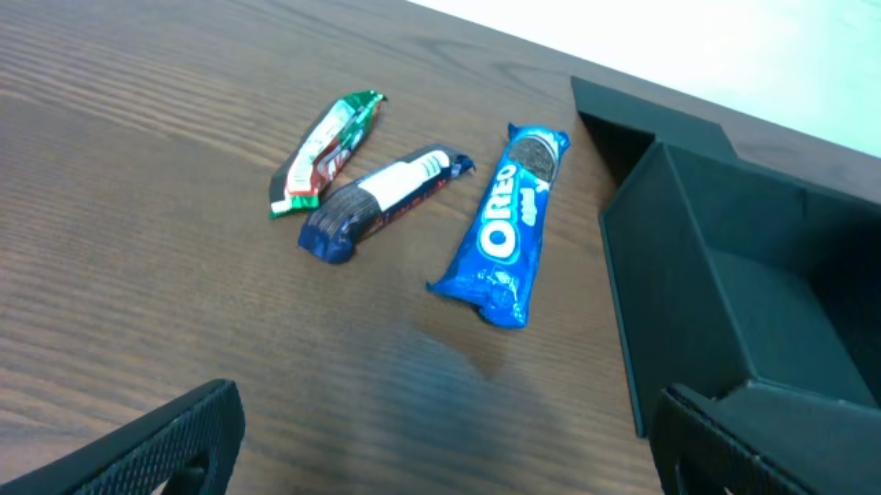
Which sits closer to the frame's right border: the blue Oreo packet seen at (487, 279) or the green packet seen at (340, 128)? the blue Oreo packet
Would 'it's to the right of the green packet seen at (340, 128)' be a correct hint for locating the blue Oreo packet seen at (487, 279) in this photo? yes
